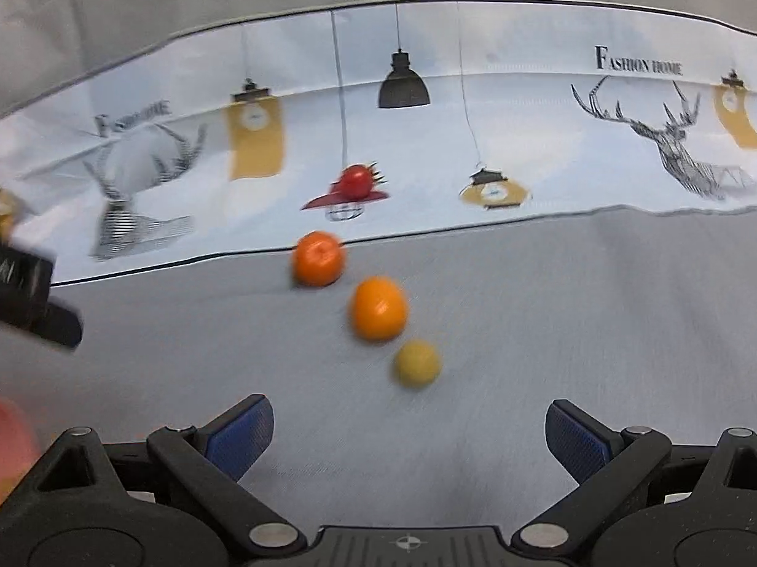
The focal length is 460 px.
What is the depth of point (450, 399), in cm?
25.9
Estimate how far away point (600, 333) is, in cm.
28.4
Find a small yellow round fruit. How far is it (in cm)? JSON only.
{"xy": [416, 361], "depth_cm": 26.3}
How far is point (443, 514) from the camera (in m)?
0.21
